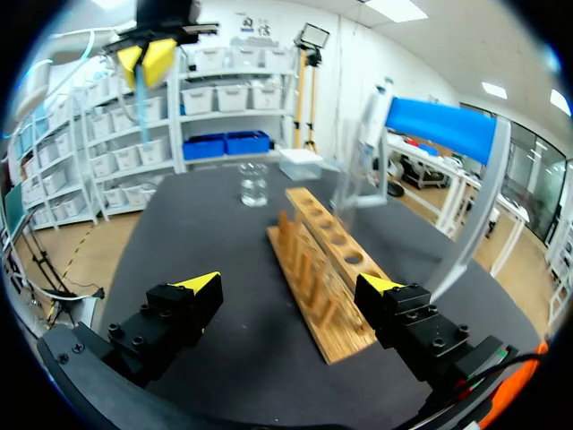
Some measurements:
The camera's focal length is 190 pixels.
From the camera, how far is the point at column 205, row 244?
12.1 in
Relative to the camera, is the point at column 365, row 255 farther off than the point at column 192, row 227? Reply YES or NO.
NO
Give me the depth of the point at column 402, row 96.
99.9 in
